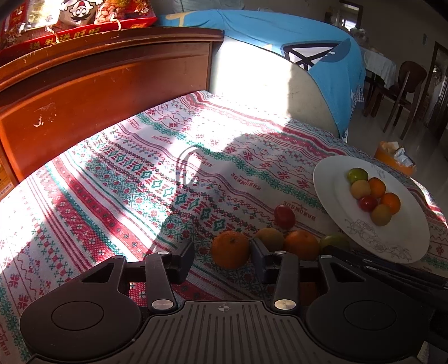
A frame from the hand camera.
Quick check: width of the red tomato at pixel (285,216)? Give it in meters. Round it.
0.02
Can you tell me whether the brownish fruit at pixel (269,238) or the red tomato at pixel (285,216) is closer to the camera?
brownish fruit
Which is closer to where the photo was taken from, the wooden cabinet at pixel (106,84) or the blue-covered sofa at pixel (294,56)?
wooden cabinet
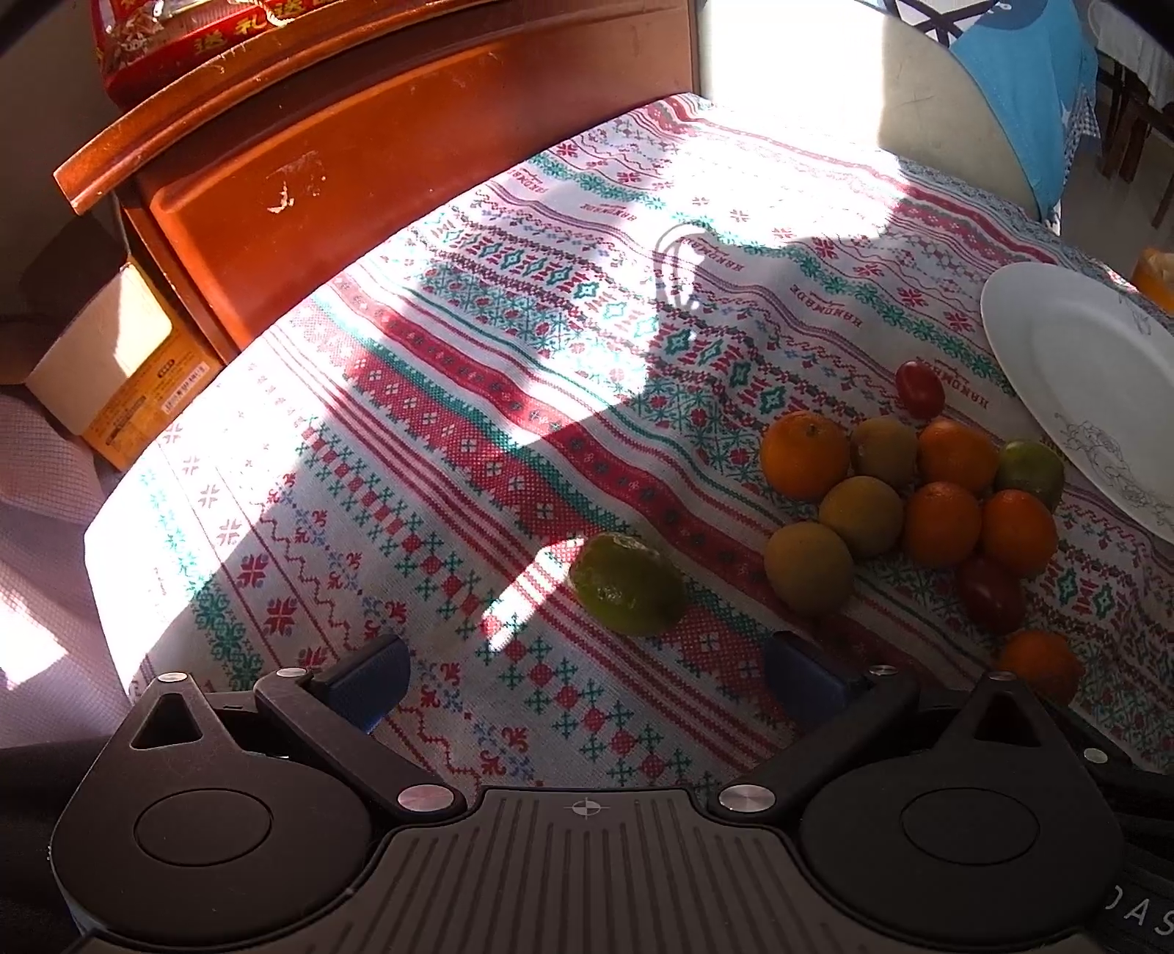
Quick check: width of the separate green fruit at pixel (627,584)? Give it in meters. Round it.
0.03
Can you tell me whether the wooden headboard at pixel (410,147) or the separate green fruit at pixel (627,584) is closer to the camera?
separate green fruit
